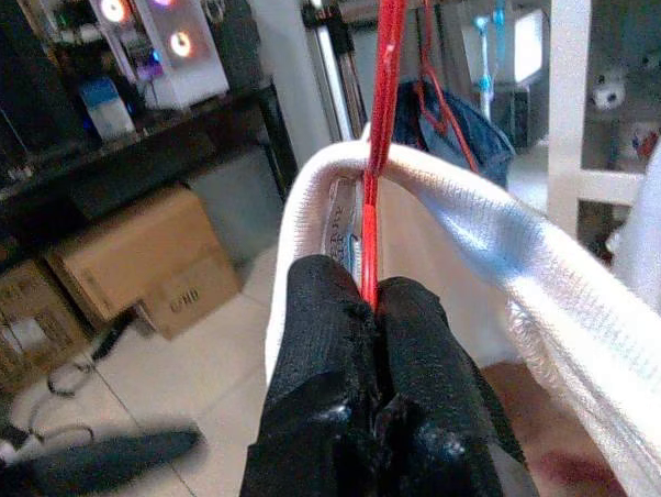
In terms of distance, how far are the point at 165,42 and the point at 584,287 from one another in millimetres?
1326

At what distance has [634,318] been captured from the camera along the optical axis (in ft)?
0.28

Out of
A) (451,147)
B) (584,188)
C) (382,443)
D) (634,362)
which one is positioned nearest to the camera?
(382,443)

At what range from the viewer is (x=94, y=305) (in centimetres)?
120.9

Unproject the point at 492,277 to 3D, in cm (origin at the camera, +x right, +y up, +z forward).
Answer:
(3.7, -0.7, 10.1)

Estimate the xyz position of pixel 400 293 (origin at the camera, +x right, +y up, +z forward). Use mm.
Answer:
(13, -8, 85)

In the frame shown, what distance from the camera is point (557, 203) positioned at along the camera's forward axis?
86.6 cm

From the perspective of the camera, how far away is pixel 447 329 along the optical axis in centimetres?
7.6

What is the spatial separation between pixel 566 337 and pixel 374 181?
0.170 feet

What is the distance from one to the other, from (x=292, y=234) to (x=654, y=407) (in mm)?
89

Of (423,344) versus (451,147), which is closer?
(423,344)

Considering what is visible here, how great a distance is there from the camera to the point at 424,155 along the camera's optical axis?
108 mm

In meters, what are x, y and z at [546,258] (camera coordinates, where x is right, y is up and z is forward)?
(0.045, -0.002, 0.092)

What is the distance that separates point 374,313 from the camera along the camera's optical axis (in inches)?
3.23

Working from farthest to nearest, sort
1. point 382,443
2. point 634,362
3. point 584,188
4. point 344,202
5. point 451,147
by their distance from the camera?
point 584,188 > point 451,147 > point 344,202 > point 634,362 > point 382,443

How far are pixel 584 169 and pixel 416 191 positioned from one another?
2.790 feet

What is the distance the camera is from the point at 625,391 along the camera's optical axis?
8.5 cm

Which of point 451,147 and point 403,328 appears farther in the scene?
point 451,147

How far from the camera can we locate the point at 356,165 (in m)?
0.11

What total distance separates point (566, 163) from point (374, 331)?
886mm

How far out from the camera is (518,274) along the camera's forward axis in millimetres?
95

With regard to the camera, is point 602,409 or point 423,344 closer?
point 423,344

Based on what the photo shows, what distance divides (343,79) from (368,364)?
53.5 centimetres
